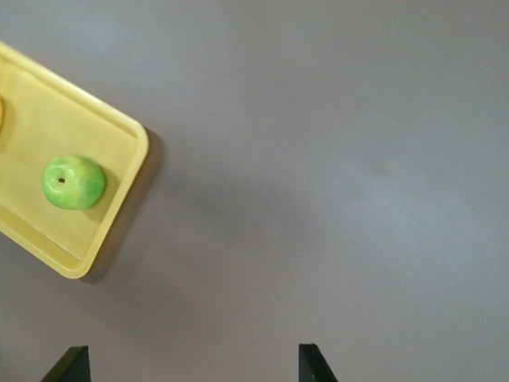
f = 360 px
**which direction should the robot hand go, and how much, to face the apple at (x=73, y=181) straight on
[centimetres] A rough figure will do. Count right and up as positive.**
-18, 8

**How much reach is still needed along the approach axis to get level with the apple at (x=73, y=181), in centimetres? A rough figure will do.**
33

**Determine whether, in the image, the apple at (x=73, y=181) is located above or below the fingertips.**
above

